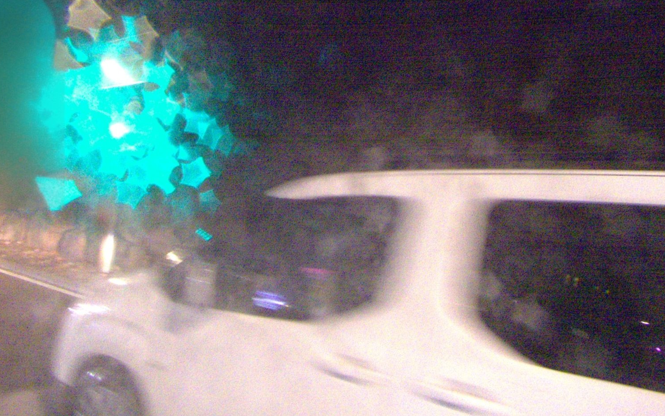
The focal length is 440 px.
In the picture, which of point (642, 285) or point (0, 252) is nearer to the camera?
point (642, 285)

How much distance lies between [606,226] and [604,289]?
0.61 ft

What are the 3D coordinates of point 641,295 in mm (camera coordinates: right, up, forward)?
(909, -250, 1316)

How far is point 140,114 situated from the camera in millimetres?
7840

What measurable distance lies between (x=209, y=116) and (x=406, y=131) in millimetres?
6464

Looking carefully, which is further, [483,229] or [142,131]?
[142,131]

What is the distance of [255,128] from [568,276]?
11105 millimetres

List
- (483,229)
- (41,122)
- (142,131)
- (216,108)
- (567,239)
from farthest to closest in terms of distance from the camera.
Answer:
(41,122)
(216,108)
(142,131)
(483,229)
(567,239)

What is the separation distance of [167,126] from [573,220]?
46.4 ft

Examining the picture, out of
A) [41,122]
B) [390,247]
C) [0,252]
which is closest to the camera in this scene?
[390,247]

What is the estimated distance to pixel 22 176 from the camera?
1038 centimetres

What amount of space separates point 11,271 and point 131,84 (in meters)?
3.91

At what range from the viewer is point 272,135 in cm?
1133

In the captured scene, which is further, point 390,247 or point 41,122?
point 41,122

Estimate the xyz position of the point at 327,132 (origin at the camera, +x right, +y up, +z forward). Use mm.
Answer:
(-135, 1787, 10908)

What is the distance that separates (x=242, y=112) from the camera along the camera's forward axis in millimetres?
11152

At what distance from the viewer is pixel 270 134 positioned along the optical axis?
11.3 metres

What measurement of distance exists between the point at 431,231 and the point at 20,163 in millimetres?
12015

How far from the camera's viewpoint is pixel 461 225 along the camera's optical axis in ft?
5.16

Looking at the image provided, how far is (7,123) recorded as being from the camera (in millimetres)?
22320

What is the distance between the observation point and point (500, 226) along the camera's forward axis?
60.0 inches

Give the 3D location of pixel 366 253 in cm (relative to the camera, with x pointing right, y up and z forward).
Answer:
(14, -19, 185)

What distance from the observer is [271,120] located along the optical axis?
11.7 metres
